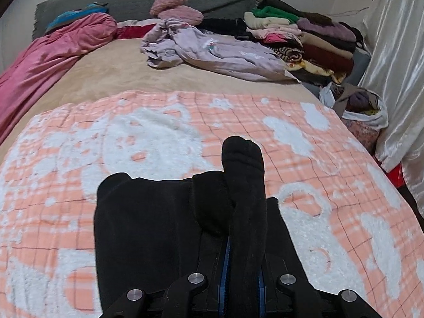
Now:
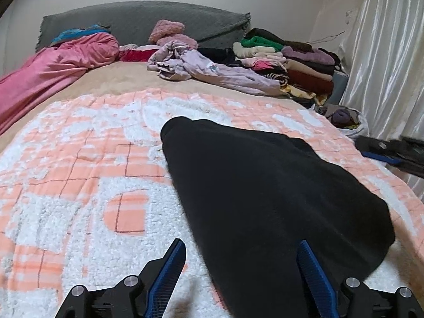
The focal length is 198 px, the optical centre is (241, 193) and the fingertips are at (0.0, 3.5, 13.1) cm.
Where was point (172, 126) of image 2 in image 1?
[105, 191]
